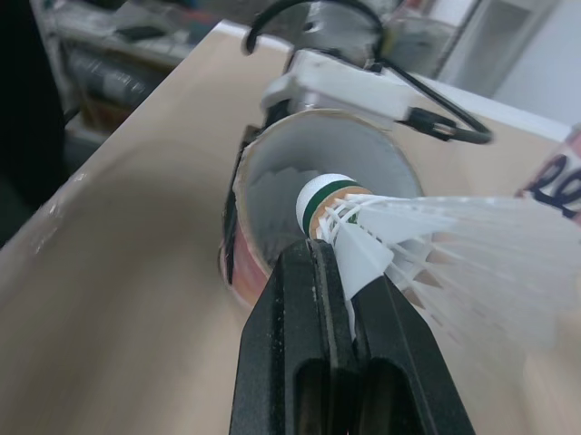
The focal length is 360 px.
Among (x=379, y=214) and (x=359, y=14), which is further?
(x=359, y=14)

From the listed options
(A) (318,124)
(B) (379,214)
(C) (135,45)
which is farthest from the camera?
(C) (135,45)

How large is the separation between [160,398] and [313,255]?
152mm

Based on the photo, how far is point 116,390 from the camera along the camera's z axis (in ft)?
0.58

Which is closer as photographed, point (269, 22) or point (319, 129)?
point (319, 129)

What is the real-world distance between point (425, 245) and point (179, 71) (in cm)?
41.8

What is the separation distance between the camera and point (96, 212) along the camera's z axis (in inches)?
9.89

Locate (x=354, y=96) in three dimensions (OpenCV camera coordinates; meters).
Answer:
(0.026, -0.050, 0.145)

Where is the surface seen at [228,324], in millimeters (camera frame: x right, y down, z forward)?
(-39, 65, 218)

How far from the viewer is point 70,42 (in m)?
0.96

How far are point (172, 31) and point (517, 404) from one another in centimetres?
111.2

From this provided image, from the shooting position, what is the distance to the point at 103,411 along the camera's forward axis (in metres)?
0.17

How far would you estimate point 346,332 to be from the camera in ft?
0.20

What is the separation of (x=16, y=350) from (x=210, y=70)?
0.37m

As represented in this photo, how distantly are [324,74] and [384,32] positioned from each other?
0.10 meters

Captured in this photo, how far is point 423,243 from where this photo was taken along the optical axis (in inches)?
3.88

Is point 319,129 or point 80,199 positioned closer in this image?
point 319,129

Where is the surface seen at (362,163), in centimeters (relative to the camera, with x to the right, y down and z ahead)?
(2.8, -2.2, 14.2)

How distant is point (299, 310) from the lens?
6.3 centimetres

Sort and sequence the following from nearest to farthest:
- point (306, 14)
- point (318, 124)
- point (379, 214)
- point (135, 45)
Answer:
1. point (379, 214)
2. point (318, 124)
3. point (306, 14)
4. point (135, 45)

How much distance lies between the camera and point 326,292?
0.07 metres

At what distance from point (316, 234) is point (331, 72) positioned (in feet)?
0.25

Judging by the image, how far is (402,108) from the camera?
14.6cm
